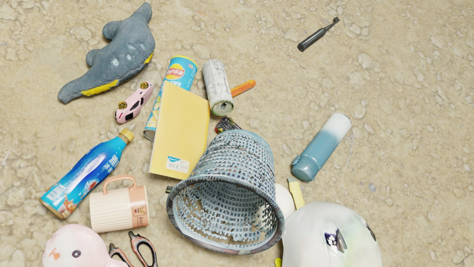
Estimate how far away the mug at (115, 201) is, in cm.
67.6
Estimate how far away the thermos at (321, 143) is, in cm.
89.5
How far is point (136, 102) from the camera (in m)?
0.77
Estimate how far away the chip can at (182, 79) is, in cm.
80.9
